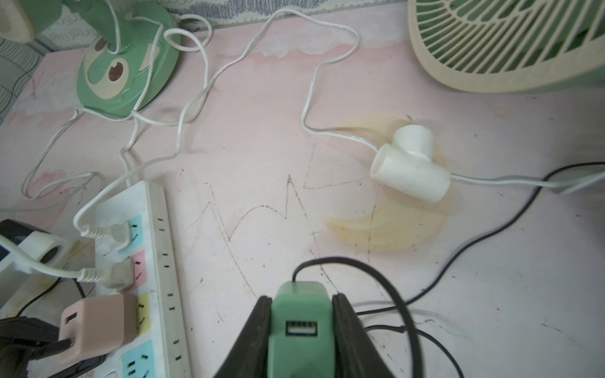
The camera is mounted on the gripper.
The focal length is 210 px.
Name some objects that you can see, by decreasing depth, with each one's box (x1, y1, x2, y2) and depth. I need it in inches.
- green desk lamp: [0, 0, 179, 118]; 13.9 in
- white power plug: [81, 222, 131, 251]; 9.1 in
- white power plug: [78, 258, 134, 292]; 8.4 in
- white power strip: [95, 181, 190, 378]; 7.6 in

